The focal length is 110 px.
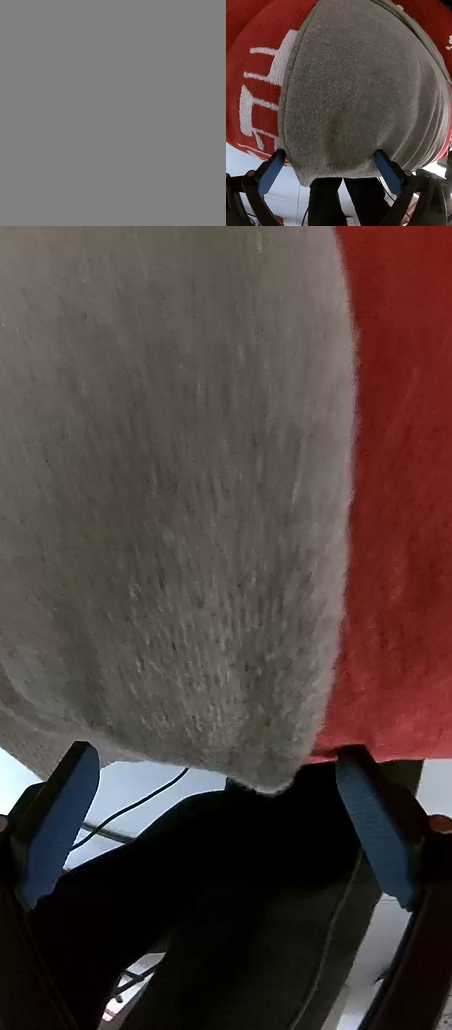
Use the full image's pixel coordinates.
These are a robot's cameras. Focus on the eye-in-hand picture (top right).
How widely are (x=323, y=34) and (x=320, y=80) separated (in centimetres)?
4.0

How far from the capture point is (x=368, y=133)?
99 mm

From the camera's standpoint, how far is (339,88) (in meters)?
0.083

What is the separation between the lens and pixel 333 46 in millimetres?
73

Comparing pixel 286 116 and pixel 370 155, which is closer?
pixel 286 116

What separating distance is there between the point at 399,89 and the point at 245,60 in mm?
152

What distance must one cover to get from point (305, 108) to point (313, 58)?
0.040 metres

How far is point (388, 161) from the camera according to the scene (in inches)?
3.29

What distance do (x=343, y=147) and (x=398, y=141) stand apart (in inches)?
2.57

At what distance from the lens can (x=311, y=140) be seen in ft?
0.295

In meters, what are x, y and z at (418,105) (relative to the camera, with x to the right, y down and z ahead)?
(0.098, -0.010, 0.107)

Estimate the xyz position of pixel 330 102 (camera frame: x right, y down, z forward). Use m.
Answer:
(-0.006, -0.009, 0.084)

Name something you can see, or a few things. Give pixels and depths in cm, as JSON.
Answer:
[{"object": "grey knit garment", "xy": [354, 89], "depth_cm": 8.6}]

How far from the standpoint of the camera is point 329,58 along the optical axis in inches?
2.98

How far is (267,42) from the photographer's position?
65 millimetres

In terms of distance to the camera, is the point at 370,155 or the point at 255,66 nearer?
the point at 255,66

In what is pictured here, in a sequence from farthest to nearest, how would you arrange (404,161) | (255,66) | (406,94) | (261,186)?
(404,161)
(406,94)
(255,66)
(261,186)

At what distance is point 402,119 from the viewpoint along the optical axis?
102mm
